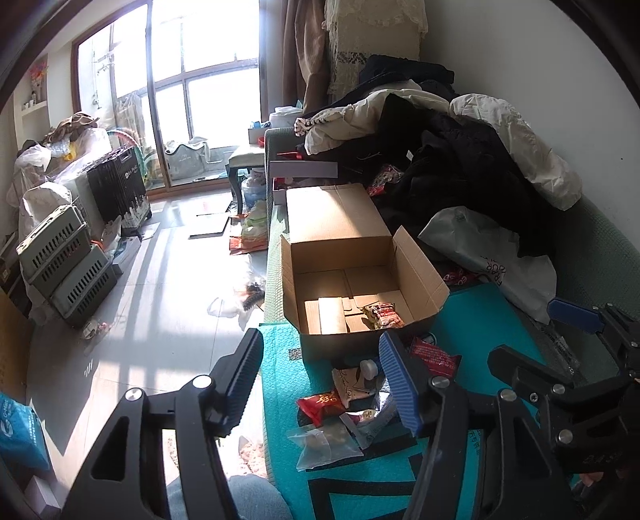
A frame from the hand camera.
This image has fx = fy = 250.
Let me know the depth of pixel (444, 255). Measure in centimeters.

56.2 cm

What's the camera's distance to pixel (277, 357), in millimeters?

412 mm

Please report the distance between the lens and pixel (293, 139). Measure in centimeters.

101.9 cm

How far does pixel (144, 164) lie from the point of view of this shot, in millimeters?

1993 mm

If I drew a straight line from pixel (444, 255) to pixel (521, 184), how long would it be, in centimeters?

27.1 cm

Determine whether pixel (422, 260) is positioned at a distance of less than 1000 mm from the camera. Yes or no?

Yes

